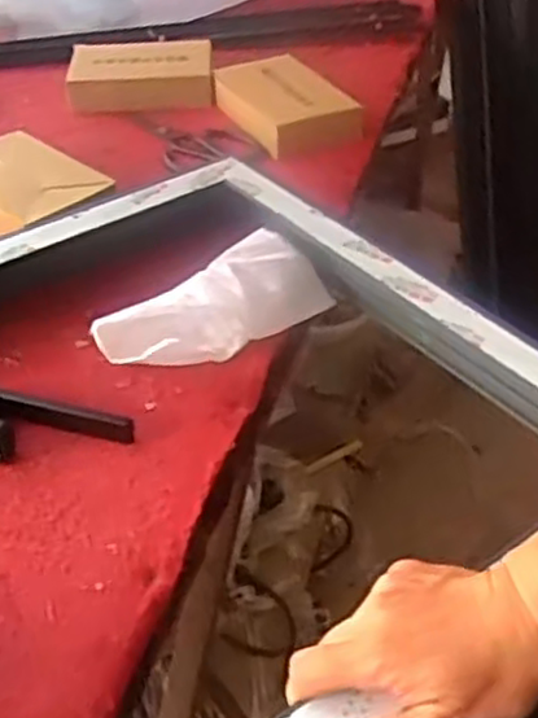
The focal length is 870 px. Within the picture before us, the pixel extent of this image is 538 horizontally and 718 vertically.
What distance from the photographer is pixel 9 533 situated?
1.938 ft

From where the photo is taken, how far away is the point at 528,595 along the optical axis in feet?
1.43

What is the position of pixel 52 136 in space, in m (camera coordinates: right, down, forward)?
(-0.283, -0.291, 1.096)

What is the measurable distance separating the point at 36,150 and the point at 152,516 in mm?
505

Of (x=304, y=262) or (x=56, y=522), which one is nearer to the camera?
(x=56, y=522)

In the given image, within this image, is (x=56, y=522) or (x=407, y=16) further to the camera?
(x=407, y=16)

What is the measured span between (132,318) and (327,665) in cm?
36.4

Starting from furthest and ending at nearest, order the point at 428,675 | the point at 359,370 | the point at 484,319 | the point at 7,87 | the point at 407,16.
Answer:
the point at 359,370, the point at 407,16, the point at 7,87, the point at 484,319, the point at 428,675

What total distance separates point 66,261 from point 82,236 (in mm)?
27

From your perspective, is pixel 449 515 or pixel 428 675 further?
pixel 449 515

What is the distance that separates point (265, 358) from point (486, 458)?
112.2 cm

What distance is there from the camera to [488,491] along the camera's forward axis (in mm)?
1710

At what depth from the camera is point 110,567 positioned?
0.57m

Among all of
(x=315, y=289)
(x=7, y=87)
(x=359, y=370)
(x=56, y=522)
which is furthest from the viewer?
(x=359, y=370)

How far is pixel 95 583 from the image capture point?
566 millimetres

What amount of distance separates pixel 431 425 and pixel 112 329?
115.8 centimetres

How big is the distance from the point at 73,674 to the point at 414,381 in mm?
1378

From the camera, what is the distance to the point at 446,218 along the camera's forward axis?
2232 mm

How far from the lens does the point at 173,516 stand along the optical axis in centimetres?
60.2

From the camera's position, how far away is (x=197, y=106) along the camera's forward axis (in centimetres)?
112.5

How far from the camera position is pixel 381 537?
64.57 inches

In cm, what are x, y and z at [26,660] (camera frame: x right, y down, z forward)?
(-14.7, 18.0, 52.4)

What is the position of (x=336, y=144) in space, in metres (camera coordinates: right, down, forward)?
(0.077, -0.249, 0.996)
